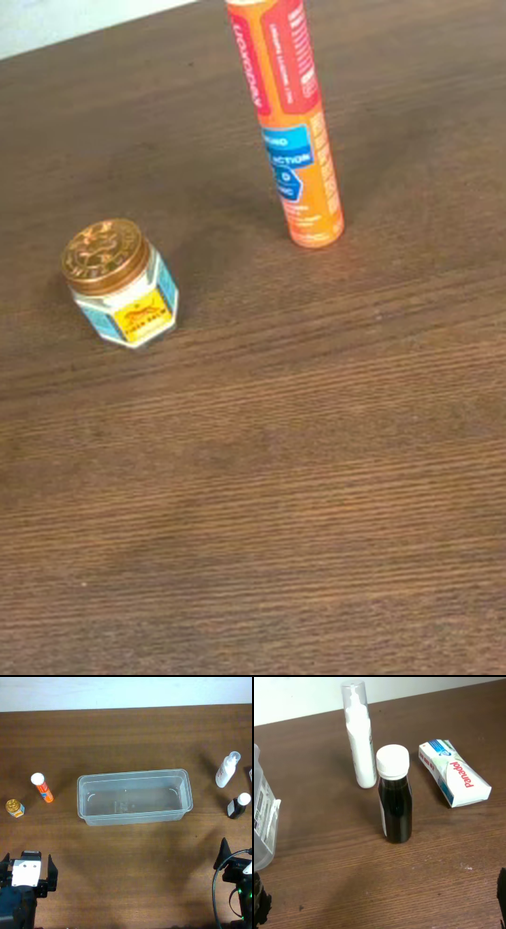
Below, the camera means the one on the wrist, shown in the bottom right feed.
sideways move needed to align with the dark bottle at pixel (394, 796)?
right 2.2 cm
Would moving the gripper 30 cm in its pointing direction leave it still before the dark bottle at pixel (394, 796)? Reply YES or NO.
NO
